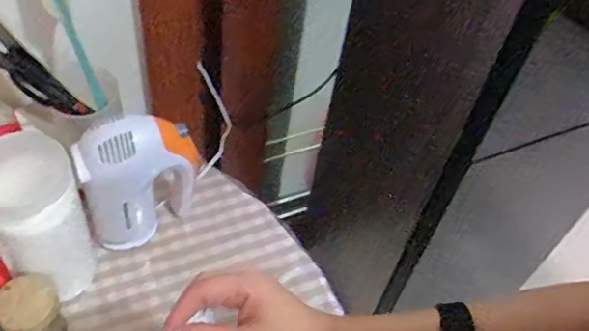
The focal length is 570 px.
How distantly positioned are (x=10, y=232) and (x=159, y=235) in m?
0.213

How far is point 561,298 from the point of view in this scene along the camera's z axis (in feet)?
1.364

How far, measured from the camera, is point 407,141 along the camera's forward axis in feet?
4.067

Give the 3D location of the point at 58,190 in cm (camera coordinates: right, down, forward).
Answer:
(-23.4, 2.5, 55.0)

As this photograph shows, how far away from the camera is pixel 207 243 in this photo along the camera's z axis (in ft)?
2.361

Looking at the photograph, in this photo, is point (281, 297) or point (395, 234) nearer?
point (281, 297)

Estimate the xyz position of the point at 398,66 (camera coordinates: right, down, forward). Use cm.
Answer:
(19.3, -18.7, 108.9)

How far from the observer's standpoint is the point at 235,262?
70.9cm

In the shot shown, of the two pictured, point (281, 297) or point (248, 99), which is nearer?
point (281, 297)

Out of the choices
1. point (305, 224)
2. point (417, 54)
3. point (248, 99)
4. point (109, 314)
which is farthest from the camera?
point (305, 224)

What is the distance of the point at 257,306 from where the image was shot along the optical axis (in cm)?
41.5

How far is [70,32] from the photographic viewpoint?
69.5 cm

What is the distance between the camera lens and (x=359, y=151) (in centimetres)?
129.5

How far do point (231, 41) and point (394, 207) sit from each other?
54.1cm

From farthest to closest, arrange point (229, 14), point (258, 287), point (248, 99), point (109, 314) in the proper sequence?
point (248, 99), point (229, 14), point (109, 314), point (258, 287)

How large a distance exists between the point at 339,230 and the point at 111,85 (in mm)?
832

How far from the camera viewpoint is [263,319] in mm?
412

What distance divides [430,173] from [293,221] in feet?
1.205

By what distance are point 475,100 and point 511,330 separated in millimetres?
751

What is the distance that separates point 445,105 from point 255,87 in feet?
1.345

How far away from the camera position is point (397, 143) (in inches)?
49.28

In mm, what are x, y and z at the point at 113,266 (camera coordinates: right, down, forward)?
(-222, 124, 687)
